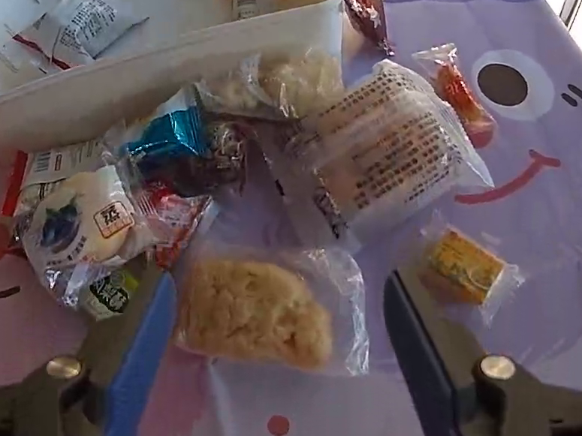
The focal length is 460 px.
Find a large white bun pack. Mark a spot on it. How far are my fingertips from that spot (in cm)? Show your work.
Where the fingertips would meet: at (282, 285), depth ≈ 12.9 cm
Large white bun pack: at (390, 145), depth ≈ 24.9 cm
Ahead = object depth - fingertip depth = 24.9 - 12.9 = 12.0 cm
Right of the fingertips ≈ 6.1 cm
Down from the fingertips ≈ -4.4 cm
Distance = sqrt(ahead^2 + right^2 + down^2) = sqrt(12.0^2 + 6.1^2 + (-4.4)^2) = 14.2 cm
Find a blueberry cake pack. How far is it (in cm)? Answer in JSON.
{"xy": [81, 224], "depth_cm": 23.9}
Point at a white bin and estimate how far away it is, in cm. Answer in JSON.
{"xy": [142, 85], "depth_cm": 28.8}
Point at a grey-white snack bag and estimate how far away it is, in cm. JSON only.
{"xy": [85, 25], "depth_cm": 34.3}
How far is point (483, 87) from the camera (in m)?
0.312
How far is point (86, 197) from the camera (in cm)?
24.5
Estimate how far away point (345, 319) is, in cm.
22.6
